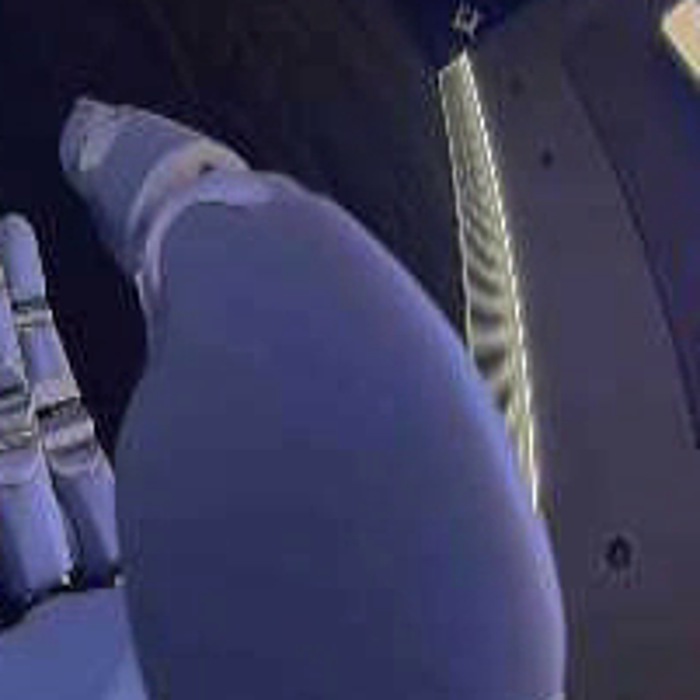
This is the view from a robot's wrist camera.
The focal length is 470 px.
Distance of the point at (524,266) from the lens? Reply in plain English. Seen from the camera, the point at (524,266) lies at a depth of 1.91 metres.
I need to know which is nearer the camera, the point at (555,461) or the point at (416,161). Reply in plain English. Comparing the point at (555,461) and the point at (416,161), the smaller distance from the camera belongs to the point at (555,461).
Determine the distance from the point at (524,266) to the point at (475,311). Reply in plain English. Measured in 3D, the distance from the point at (524,266) to the point at (475,311) is 0.25 metres.
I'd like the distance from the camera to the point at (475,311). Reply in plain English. Judging by eye, the point at (475,311) is 2.01 metres from the camera.
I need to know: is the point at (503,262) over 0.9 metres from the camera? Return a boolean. true
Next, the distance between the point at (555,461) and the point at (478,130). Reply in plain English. The segment joining the point at (555,461) and the point at (478,130) has a length of 1.34 metres.
